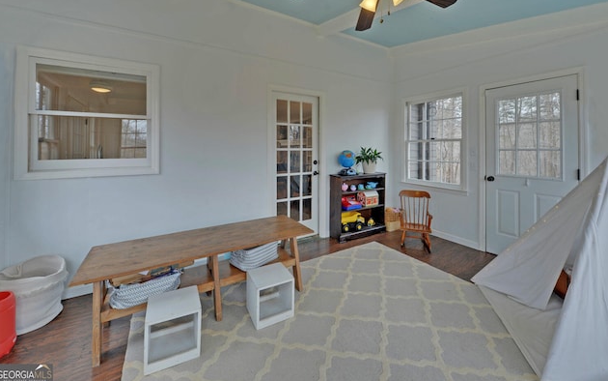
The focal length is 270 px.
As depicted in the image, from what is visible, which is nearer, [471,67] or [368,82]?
[471,67]

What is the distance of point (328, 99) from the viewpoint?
3964 mm

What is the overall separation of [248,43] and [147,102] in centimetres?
134

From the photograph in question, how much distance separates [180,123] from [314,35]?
2177 millimetres

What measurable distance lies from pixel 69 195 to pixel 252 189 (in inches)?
68.0

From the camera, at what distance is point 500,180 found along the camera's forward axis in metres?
3.41

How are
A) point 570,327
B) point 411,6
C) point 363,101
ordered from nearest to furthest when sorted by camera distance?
point 570,327 < point 411,6 < point 363,101

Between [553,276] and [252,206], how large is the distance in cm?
288

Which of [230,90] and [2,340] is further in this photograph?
[230,90]

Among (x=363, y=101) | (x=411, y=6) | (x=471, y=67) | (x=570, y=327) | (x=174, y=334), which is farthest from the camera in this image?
(x=363, y=101)

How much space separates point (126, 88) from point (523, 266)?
3.93 m

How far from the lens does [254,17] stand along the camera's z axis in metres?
3.22

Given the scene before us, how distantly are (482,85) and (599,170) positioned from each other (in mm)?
2083

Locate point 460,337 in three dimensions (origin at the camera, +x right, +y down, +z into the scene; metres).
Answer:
(1.08, 1.02, 1.89)

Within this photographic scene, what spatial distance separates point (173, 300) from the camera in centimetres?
182

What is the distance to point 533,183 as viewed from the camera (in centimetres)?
312

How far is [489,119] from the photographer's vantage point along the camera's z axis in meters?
3.46

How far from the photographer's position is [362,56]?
13.9ft

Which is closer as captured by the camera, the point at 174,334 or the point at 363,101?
the point at 174,334

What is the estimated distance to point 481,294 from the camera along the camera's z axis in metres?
2.44

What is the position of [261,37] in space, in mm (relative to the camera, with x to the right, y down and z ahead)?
(-518, -1845, 3297)

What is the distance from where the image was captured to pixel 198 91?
294cm

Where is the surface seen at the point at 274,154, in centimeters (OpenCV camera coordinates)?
(-38, -47, 354)
